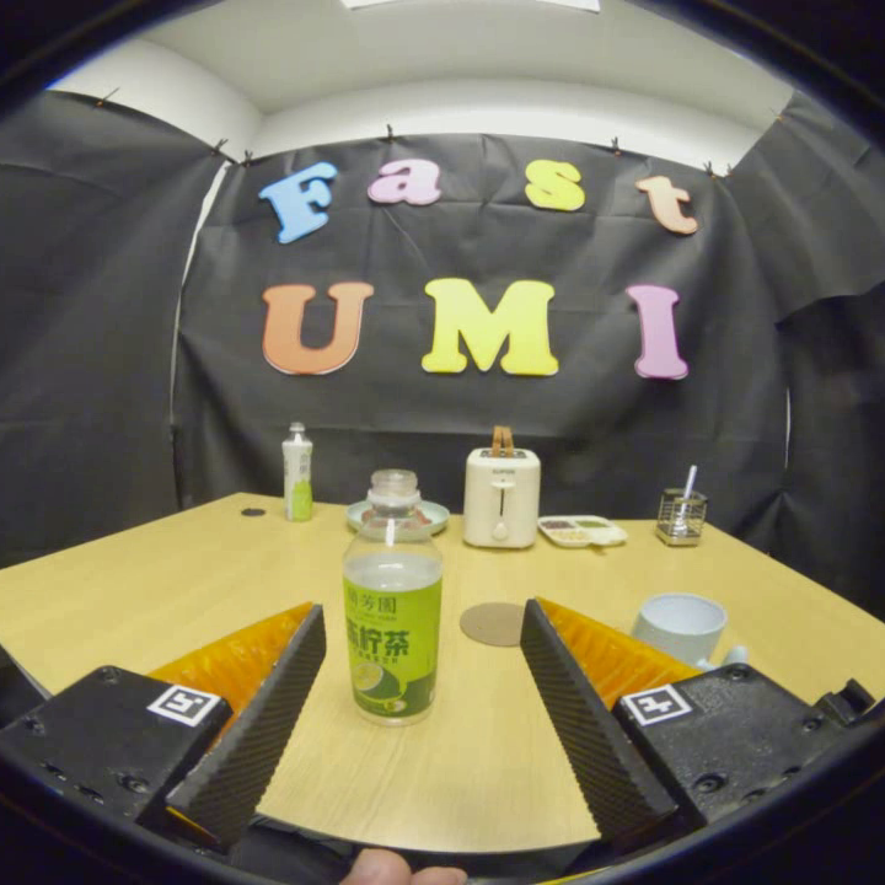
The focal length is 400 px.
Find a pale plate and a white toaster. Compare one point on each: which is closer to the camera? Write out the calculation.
Pale plate: at (434, 515), depth ≈ 79.1 cm
White toaster: at (500, 495), depth ≈ 64.2 cm
Comparison: 64.2 < 79.1
Closer to the camera: white toaster
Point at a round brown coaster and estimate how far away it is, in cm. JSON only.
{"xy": [493, 622], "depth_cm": 37.3}
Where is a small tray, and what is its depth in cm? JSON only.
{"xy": [580, 530], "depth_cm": 70.4}
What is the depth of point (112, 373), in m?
0.738
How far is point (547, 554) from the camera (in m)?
0.609
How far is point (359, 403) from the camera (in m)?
1.007
